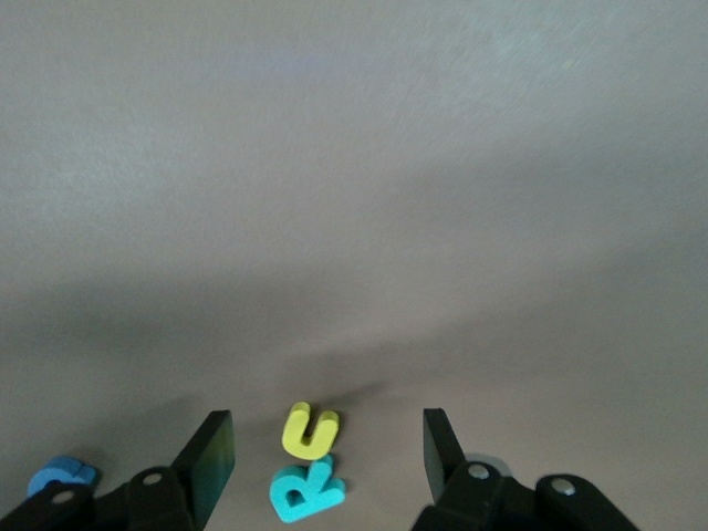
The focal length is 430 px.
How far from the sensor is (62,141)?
179mm

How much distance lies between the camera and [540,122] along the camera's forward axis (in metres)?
0.187

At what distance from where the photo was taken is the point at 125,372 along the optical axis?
20.1 centimetres

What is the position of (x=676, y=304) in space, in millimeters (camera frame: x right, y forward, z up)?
(157, 207, -18)

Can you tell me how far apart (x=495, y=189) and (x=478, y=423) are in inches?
4.56

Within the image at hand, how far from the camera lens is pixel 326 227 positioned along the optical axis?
0.192m

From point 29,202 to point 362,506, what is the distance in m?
0.214

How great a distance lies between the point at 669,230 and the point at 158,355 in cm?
24.8

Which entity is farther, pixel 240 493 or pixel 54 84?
pixel 240 493

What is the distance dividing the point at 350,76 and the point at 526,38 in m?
0.077

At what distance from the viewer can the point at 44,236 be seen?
0.613 feet

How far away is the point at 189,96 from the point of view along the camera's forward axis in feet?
0.585

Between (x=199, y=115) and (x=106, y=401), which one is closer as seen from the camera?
(x=199, y=115)

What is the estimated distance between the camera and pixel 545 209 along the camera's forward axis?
0.195 m

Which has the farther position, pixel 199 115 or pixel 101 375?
pixel 101 375

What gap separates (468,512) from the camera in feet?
0.294

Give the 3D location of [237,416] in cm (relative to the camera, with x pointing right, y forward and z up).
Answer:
(-5.8, 20.8, -7.3)
